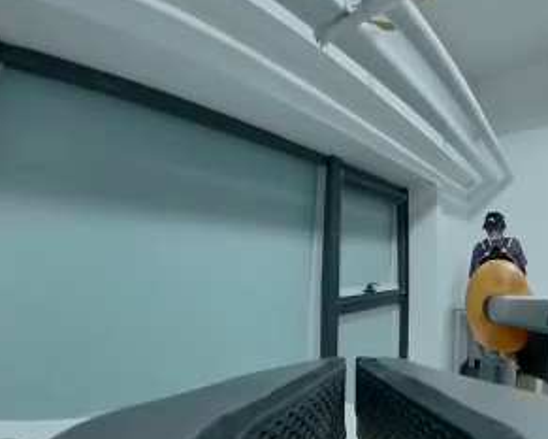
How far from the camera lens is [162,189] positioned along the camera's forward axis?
1.181 meters

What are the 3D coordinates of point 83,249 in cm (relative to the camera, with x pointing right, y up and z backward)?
(-69.4, -10.6, -99.2)

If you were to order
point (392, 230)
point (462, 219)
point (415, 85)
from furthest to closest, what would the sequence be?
point (462, 219) → point (392, 230) → point (415, 85)

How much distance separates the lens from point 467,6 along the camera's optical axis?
1.733 meters

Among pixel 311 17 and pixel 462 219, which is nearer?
pixel 311 17

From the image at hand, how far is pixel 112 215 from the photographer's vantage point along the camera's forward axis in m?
1.061

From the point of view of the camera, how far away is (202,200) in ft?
4.205

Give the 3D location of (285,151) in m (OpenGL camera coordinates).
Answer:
(0.054, 0.370, -1.538)

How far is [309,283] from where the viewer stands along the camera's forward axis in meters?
1.605

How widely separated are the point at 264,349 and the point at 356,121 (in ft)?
4.244

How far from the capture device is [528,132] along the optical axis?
6.890ft

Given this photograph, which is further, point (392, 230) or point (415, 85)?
point (392, 230)

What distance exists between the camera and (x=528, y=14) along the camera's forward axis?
1.533 metres

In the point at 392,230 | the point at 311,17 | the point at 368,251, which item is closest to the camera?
the point at 311,17

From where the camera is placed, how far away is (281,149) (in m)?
1.523

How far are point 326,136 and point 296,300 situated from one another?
90.2cm

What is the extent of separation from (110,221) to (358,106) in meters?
1.309

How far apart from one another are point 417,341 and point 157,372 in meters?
1.894

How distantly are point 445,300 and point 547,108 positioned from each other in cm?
231.3

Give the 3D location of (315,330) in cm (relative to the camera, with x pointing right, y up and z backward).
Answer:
(22.2, -65.1, -158.5)

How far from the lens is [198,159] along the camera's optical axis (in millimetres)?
1282

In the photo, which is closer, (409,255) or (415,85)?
(415,85)

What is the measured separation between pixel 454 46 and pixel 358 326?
2.834m
